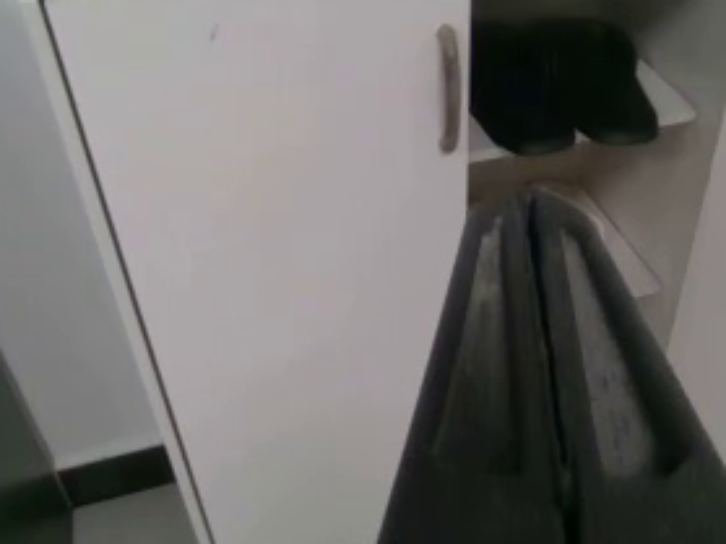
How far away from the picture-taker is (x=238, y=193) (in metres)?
0.50

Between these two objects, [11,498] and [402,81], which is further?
[11,498]

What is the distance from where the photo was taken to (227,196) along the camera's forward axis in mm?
502

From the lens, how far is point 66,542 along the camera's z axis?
0.89m

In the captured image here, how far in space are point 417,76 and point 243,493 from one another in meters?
0.35

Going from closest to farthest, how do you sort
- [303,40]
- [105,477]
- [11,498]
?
[303,40] → [11,498] → [105,477]

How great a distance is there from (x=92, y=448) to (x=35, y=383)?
0.370 ft

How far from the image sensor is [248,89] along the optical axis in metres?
0.46

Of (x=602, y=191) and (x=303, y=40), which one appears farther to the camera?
(x=602, y=191)

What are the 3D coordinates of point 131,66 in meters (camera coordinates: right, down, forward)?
(-0.116, -0.104, 0.443)

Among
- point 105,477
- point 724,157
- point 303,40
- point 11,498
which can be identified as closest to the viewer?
point 303,40

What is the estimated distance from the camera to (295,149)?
0.49 m

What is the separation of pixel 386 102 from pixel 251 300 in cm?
15.7

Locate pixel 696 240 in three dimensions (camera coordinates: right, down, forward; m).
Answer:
(0.264, -0.025, 0.647)

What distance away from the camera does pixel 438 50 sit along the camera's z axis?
1.561 feet

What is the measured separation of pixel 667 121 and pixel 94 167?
0.39 meters

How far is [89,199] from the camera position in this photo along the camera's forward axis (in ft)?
1.58

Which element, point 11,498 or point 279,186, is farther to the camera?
point 11,498

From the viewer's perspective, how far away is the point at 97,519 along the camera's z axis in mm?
945

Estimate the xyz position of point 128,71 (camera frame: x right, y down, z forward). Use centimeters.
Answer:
(-11.7, -10.2, 44.4)

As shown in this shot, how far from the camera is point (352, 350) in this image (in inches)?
23.57

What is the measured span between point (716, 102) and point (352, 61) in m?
0.28

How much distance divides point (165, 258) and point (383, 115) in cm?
15.5
